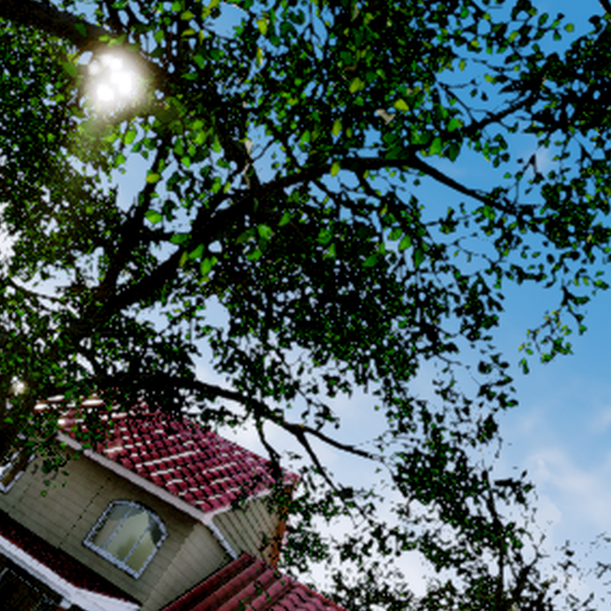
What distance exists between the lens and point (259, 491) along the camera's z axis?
1953cm

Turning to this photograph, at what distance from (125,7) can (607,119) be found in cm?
568

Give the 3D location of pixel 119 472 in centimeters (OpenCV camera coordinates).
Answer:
(-511, 461, 1804)

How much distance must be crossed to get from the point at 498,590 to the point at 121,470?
12.4 metres

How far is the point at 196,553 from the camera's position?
705 inches

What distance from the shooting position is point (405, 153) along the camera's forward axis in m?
7.23

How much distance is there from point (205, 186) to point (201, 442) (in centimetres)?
1427

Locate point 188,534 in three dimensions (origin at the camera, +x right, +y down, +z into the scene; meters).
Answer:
(-3.09, 6.03, 17.17)

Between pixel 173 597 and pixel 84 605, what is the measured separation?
3929 mm

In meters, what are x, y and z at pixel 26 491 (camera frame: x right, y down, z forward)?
(-7.96, 5.35, 18.60)

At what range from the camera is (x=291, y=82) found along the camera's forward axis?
13.9 metres

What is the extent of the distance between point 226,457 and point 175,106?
1514 centimetres

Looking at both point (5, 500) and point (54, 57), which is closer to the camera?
point (54, 57)

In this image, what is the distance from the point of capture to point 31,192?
47.9ft

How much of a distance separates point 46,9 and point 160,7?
195 inches

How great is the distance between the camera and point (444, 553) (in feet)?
76.1

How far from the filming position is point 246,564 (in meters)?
20.3

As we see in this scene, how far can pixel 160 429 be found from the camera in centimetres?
2196

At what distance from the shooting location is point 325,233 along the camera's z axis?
25.8 ft
